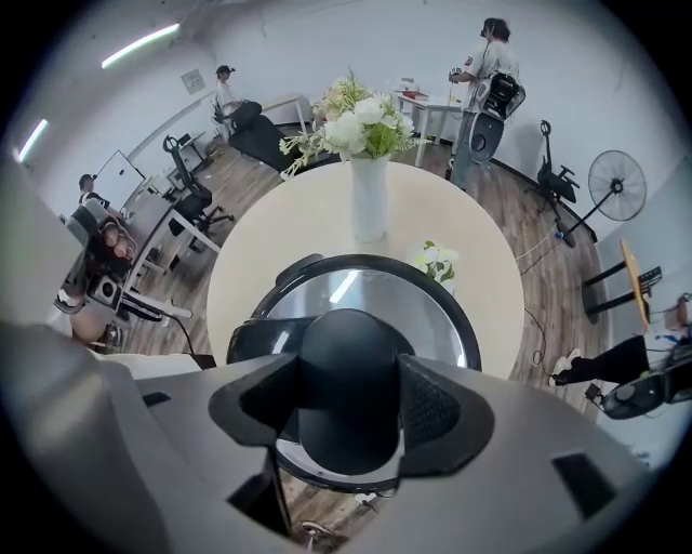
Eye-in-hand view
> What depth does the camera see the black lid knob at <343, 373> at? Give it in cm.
9.2
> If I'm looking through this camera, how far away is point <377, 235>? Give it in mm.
452
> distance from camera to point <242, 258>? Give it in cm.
50.0
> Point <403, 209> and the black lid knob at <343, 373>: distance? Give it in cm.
54.4
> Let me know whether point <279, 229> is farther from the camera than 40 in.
no
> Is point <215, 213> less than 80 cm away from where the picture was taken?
no
